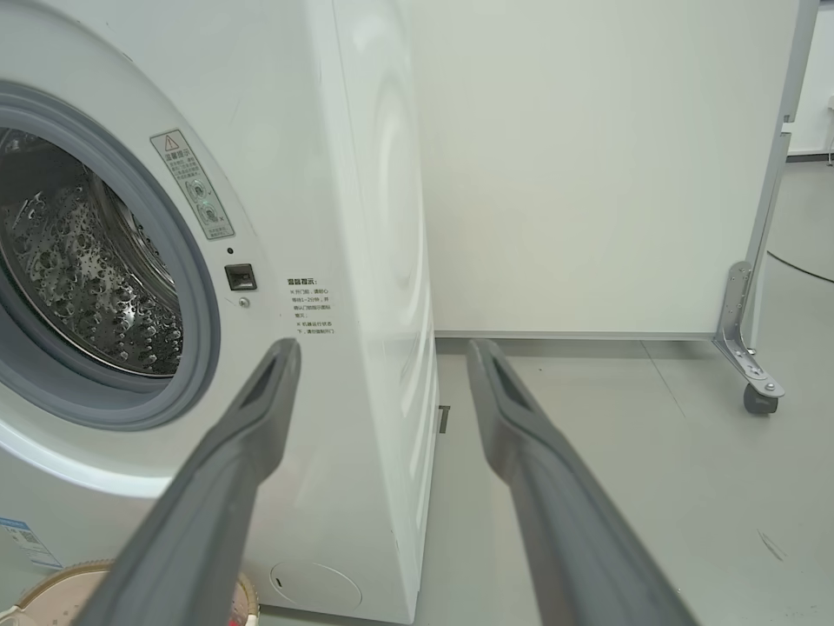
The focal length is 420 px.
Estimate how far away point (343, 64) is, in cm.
24.5
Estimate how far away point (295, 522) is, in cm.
40.0
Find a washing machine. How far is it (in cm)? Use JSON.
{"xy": [117, 172], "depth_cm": 27.9}
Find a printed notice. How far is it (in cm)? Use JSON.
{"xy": [310, 298], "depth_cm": 28.1}
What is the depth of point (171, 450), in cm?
41.2
